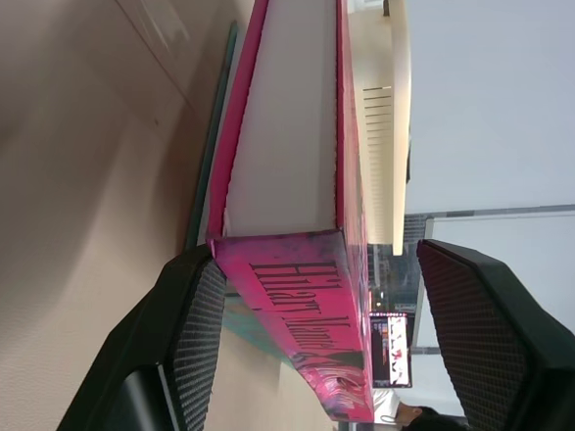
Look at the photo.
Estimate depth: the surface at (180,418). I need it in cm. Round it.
That's 7cm.
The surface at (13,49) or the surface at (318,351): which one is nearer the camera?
The surface at (13,49) is closest.
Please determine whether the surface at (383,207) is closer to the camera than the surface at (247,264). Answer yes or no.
No
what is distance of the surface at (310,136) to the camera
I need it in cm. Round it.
11cm or so.
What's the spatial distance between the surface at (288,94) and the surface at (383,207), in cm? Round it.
34cm or so.
